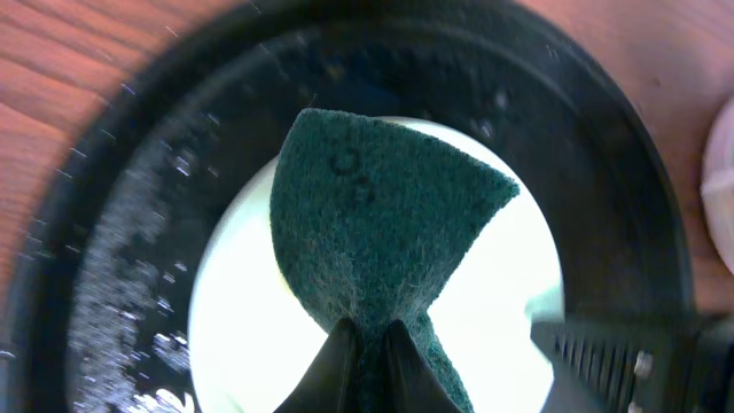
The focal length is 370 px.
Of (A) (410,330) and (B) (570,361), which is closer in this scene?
(A) (410,330)

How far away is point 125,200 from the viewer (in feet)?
0.520

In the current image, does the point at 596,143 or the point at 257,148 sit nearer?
the point at 257,148

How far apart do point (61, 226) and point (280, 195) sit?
11.5 cm

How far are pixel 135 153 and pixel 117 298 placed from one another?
0.206 feet

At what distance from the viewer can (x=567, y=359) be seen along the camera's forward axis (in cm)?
18.1

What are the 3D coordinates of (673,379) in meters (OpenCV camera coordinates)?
(0.109, 0.061, 0.132)

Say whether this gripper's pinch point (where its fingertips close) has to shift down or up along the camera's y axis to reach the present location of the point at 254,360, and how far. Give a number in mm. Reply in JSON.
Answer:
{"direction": "down", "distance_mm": 37}

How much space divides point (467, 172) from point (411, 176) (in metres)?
0.014

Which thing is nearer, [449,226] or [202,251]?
[449,226]

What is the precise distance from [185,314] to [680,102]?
36.1 centimetres

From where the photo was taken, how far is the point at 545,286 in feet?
0.741

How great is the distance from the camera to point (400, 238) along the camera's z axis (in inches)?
3.67

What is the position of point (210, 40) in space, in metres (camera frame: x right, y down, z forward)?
(-0.071, -0.074, 0.165)

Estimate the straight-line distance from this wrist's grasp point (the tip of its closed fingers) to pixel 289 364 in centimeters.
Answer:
9.9

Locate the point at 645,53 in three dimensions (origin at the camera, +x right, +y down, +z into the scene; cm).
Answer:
(20.1, -11.2, 26.9)

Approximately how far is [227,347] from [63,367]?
0.209 ft

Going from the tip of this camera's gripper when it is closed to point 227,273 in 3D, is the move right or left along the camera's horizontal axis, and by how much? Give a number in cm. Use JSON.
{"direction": "left", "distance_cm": 6.4}

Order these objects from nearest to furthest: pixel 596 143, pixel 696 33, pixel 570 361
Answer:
pixel 570 361
pixel 596 143
pixel 696 33

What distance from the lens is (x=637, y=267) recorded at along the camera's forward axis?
0.248m

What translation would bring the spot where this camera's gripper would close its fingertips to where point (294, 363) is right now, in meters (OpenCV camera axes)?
(-0.035, 0.041, 0.083)

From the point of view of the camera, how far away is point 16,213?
0.149 metres

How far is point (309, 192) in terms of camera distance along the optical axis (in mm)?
97

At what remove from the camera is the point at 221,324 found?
0.551 feet

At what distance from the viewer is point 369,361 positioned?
0.271 ft

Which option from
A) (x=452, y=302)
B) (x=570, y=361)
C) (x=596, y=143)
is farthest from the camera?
(x=596, y=143)

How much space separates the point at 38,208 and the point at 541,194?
256 mm
